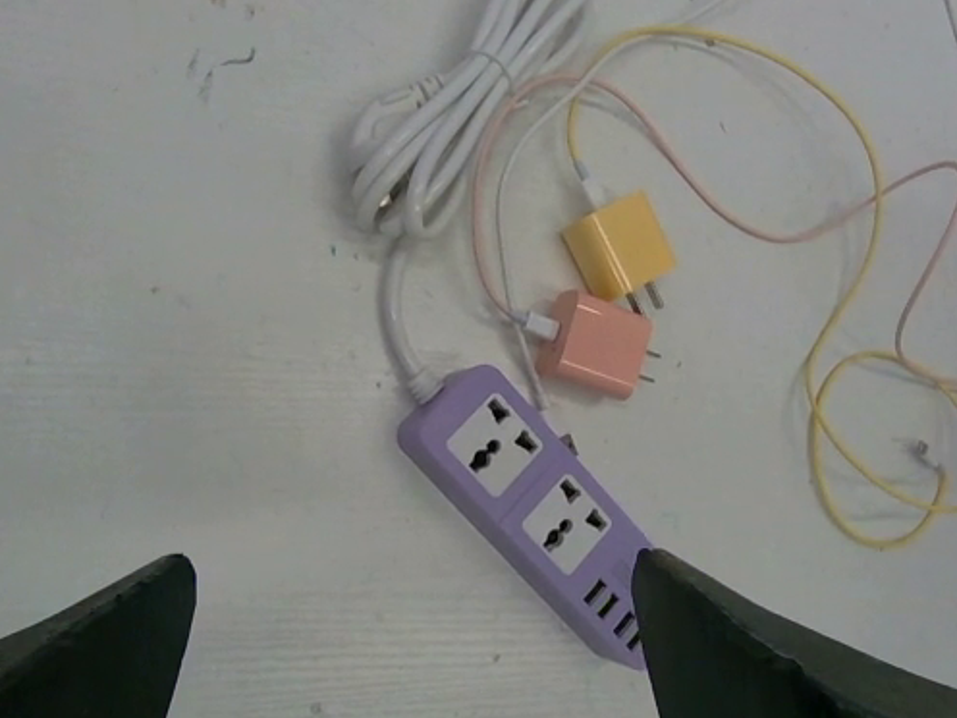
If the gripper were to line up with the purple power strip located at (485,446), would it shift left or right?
right
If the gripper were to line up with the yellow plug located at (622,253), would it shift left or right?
right
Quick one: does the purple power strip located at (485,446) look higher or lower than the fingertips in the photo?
higher
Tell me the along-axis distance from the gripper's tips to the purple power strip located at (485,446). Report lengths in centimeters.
13.2
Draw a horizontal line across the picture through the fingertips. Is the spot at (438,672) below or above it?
below
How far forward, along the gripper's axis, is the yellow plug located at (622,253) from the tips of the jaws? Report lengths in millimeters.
220
